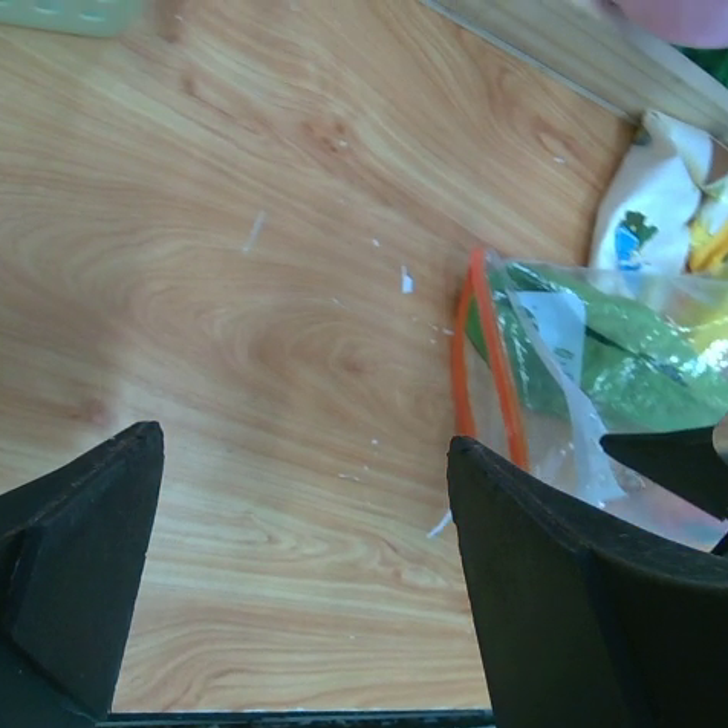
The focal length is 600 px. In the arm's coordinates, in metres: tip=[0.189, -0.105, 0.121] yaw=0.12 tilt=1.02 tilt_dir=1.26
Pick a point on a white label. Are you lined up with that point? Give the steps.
White label: at (557, 314)
Spot straight below the gripper: (148, 416)
Error right in the image ≈ 0.221 m
Error up in the image ≈ 0.056 m
Image right, in the arm's axes = (cos(yaw), sin(yaw)) = (cos(0.12), sin(0.12)) = (0.993, 0.120)
Image up, in the arm's axes = (-sin(yaw), cos(yaw)) = (-0.120, 0.993)
Move = error right * image right + error up * image up = 0.221 * (0.993, 0.120) + 0.056 * (-0.120, 0.993) = (0.213, 0.082) m
Goal = tip + move = (0.189, -0.105) + (0.213, 0.082) = (0.402, -0.023) m
Length of the move = sqrt(0.213^2 + 0.082^2) = 0.228 m
Lined up (within 0.02 m)? 0.228 >= 0.02, so no
